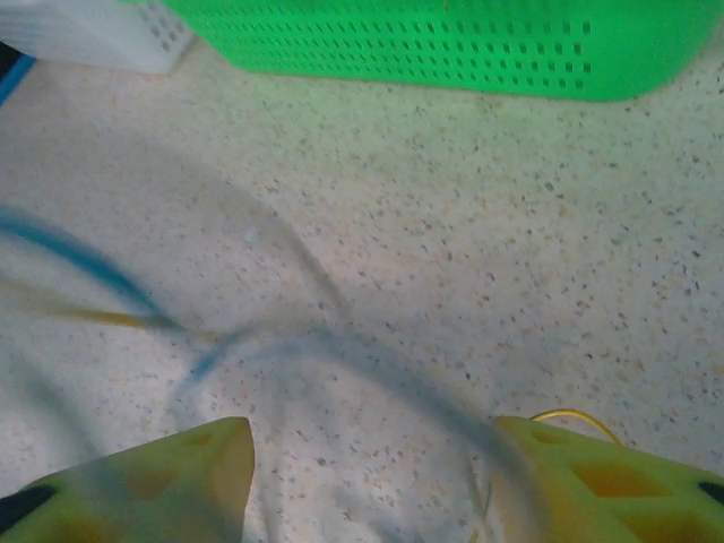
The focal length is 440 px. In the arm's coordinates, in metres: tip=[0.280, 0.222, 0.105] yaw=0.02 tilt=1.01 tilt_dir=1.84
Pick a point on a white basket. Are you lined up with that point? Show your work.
White basket: pixel (141, 39)
Spot straight below the gripper: (457, 475)
Offset right in the image ≈ -0.206 m
Offset up in the image ≈ 0.317 m
Image right, in the arm's axes = (cos(yaw), sin(yaw)) = (cos(0.02), sin(0.02)) = (1.000, 0.020)
Image up, in the arm's axes = (-sin(yaw), cos(yaw)) = (-0.020, 1.000)
Move = offset right × image right + offset up × image up = -0.206 × (1.000, 0.020) + 0.317 × (-0.020, 1.000) = (-0.212, 0.313) m
New position = tip + move = (0.280, 0.222) + (-0.212, 0.313) = (0.068, 0.535) m
Distance to move = √((-0.212)² + 0.313²) = 0.378 m
Lined up (within 0.02 m)? 0.378 ≥ 0.02, so no
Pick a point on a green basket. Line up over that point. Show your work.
Green basket: pixel (584, 50)
Spot straight below the gripper: (457, 475)
Offset right in the image ≈ 0.077 m
Offset up in the image ≈ 0.150 m
Image right, in the arm's axes = (cos(yaw), sin(yaw)) = (cos(0.02), sin(0.02)) = (1.000, 0.020)
Image up, in the arm's axes = (-sin(yaw), cos(yaw)) = (-0.020, 1.000)
Move = offset right × image right + offset up × image up = 0.077 × (1.000, 0.020) + 0.150 × (-0.020, 1.000) = (0.074, 0.152) m
New position = tip + move = (0.280, 0.222) + (0.074, 0.152) = (0.354, 0.374) m
Distance to move = √(0.074² + 0.152²) = 0.169 m
Already lined up (within 0.02 m)? 0.169 ≥ 0.02, so no
